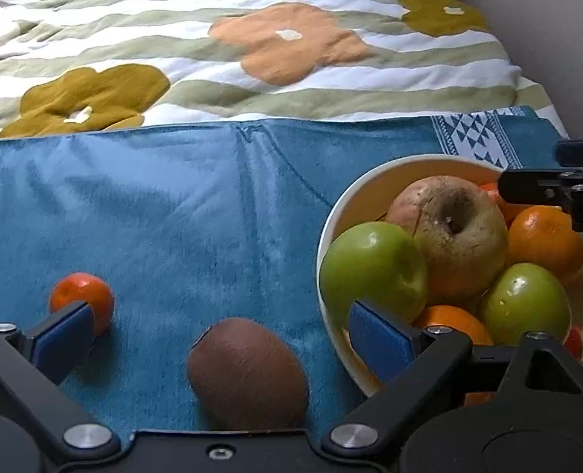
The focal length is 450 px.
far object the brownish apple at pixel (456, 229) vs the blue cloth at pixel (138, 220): the blue cloth
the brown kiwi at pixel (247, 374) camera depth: 20.3 cm
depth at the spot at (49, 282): 25.3 cm
